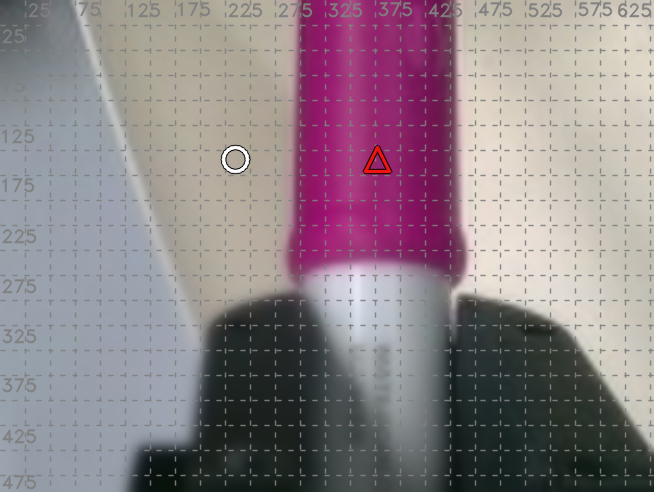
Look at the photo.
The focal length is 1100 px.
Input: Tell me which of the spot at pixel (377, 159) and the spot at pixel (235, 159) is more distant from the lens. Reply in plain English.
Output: The spot at pixel (235, 159) is deeper.
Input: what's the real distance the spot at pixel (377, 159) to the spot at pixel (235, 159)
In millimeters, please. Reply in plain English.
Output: ~235 millimeters
